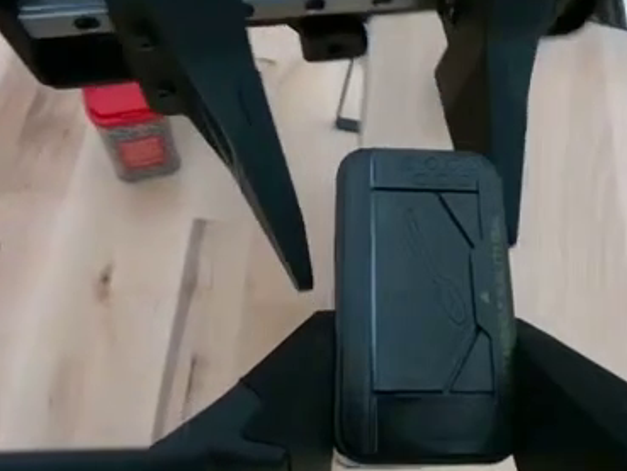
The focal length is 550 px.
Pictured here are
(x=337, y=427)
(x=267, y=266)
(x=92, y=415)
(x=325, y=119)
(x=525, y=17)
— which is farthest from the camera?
(x=325, y=119)

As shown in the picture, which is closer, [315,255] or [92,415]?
[92,415]

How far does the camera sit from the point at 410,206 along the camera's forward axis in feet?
0.327

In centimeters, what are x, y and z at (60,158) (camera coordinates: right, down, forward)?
(-18.5, -5.6, 42.7)

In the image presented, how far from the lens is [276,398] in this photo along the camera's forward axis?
7.0 cm

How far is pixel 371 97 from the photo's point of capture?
11.78 inches

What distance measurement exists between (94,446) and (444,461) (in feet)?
1.063

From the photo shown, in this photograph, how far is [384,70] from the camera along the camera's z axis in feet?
1.008

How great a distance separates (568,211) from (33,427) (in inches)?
13.49

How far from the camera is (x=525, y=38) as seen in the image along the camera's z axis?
14.1 centimetres

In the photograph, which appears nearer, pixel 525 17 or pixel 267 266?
pixel 525 17

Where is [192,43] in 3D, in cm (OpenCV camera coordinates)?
(-2.7, -4.4, 12.9)

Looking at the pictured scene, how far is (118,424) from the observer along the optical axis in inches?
14.15

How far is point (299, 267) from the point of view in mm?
132

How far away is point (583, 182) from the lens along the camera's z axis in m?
0.292

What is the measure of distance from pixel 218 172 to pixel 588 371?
0.382m

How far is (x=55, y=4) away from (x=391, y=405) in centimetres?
12.4
